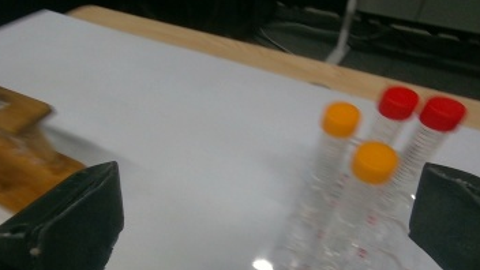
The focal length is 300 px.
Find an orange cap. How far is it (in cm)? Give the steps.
Position in the image: (341, 117)
Opposite edges: (322, 120), (359, 120)
Size in the image = 359 - 322 = 37 px
True size ~ 2.0 cm
Depth = focal length * true size / size in the image = 300 * 2.0 / 37 = 16.2 cm
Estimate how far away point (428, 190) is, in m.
0.079
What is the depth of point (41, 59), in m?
0.453
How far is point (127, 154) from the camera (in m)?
0.313
